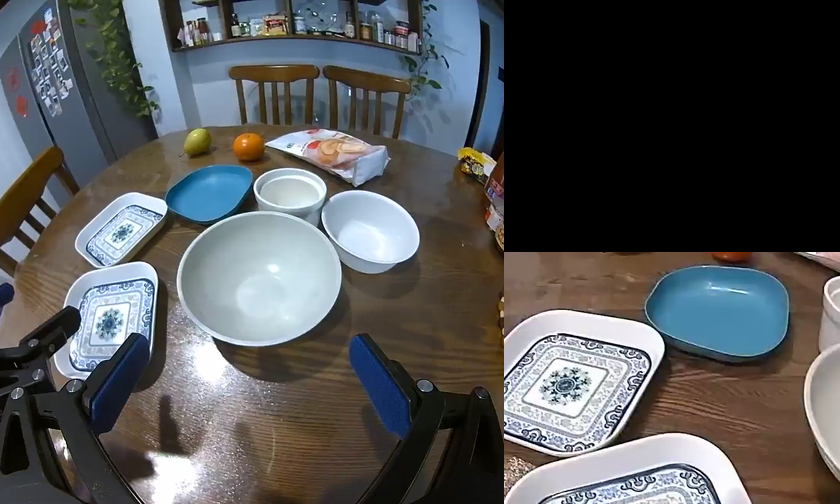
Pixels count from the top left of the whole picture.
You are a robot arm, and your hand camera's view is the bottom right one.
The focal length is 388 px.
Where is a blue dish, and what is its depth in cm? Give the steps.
Location: (717, 312)
Edge pixels: (643, 307), (789, 319)
Apparent size = √((789 − 643)² + (319 − 307)²) = 146 px
Physical size ≈ 13.4 cm
Depth = focal length × physical size ÷ apparent size = 388 × 13.4 ÷ 146 = 35.6 cm
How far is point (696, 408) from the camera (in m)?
0.293
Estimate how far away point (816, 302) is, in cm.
37.6
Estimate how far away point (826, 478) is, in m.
0.242
